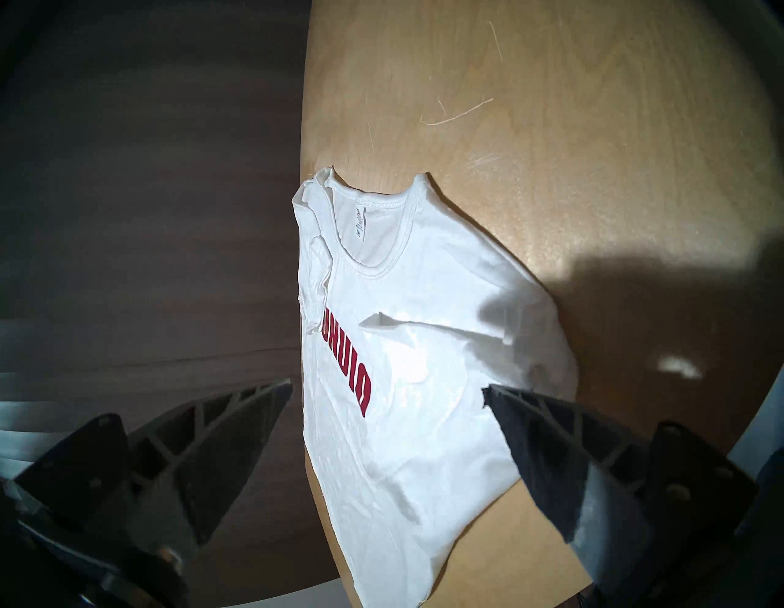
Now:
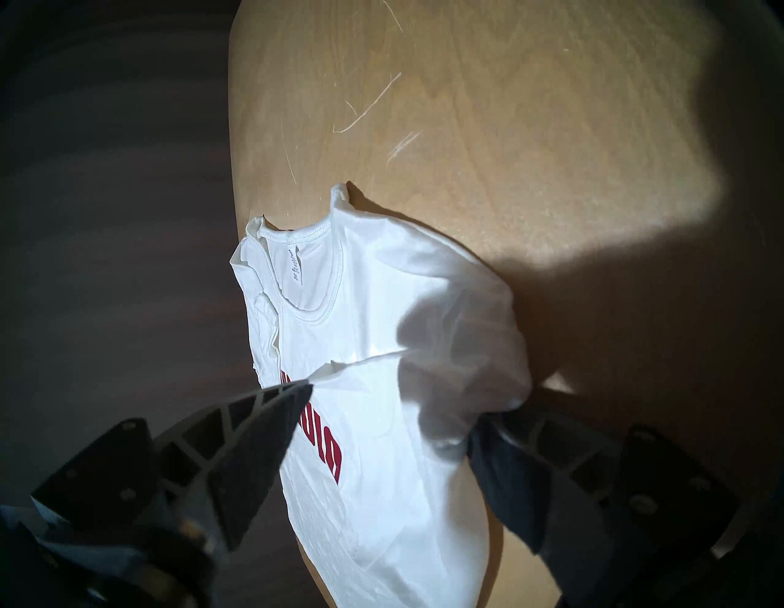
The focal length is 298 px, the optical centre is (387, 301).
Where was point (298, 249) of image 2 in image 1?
[366, 210]
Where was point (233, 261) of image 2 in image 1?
[294, 200]
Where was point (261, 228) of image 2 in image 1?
[330, 179]
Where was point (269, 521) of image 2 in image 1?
[285, 432]
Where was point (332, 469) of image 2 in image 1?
[359, 399]
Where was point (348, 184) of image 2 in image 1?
[428, 175]
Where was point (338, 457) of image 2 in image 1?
[368, 391]
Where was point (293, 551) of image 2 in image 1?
[296, 465]
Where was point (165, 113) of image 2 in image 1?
[236, 36]
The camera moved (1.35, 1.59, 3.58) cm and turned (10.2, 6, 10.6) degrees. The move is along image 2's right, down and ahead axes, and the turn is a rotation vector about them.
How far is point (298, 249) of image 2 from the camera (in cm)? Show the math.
Same point in image 1: (366, 210)
Lens distortion: small
Corrected for the turn = (366, 210) rotated by (-10.2, -6, -10.6) degrees = (324, 272)
Shift in x = 324 - 298 = 26 px
Pixels from centre = 324 - 387 = -63 px
Depth = (focal length × move right - pixels from centre × move ahead) / shift = (298 × 1.35 - (-63) × 3.58) / 26 = (402.3 - (-225.54)) / 26 = 627.84 / 26 = 24.1 cm
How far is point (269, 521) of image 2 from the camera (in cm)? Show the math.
Same point in image 1: (285, 432)
Lens distortion: too large to triangulate
Depth ≈ 124.1 cm
